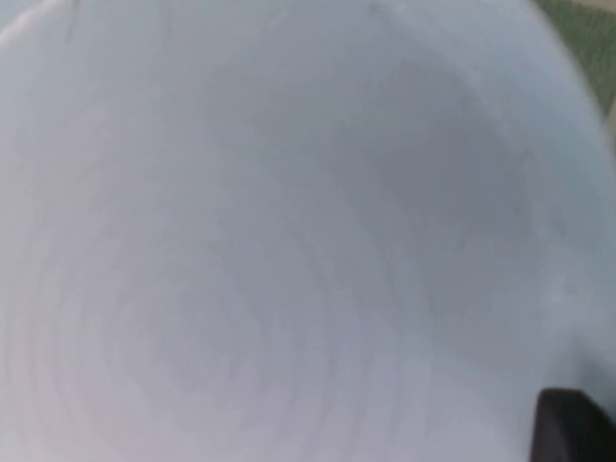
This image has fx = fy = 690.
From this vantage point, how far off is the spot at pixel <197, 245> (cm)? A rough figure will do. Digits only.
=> 16
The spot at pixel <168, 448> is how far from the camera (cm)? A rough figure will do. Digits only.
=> 16
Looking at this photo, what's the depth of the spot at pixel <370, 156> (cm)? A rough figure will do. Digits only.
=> 15
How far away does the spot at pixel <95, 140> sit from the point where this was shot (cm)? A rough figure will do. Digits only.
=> 17
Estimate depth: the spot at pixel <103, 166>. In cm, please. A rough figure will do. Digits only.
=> 17
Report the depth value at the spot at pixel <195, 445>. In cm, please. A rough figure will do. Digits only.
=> 16
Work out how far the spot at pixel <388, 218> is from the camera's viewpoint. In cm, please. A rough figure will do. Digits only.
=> 15
